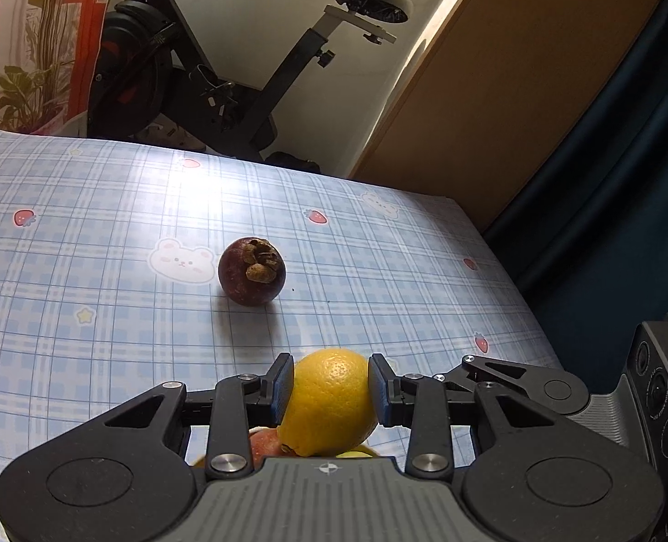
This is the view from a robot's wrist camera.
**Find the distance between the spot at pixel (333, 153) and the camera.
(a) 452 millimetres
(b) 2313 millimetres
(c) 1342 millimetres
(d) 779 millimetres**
c

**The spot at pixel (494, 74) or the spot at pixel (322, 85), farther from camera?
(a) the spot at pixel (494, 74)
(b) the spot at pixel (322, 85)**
b

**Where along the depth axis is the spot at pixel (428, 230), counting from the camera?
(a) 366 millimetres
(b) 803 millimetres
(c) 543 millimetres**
c

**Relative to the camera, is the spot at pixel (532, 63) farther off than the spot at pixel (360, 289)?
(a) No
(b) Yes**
b

